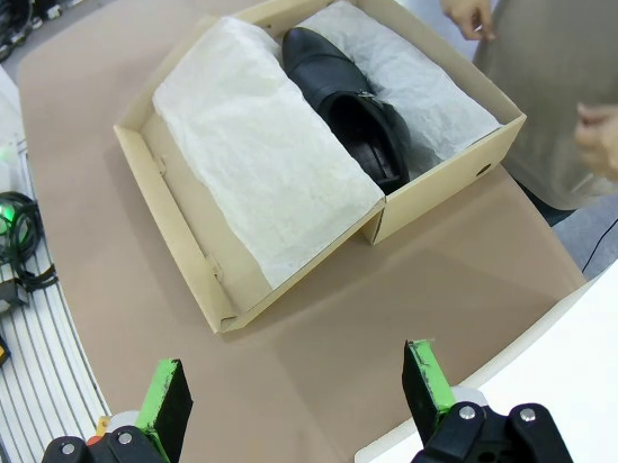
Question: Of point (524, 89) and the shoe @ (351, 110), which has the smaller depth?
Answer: The shoe @ (351, 110) is nearer the lens.

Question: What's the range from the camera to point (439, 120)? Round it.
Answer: Depth: 42 centimeters.

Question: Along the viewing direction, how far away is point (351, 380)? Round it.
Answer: Close to 42 centimeters.

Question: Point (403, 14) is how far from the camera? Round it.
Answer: It's about 48 centimeters away.

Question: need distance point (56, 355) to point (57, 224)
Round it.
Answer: Just about 23 centimeters.

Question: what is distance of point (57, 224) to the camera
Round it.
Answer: Somewhere near 51 centimeters.

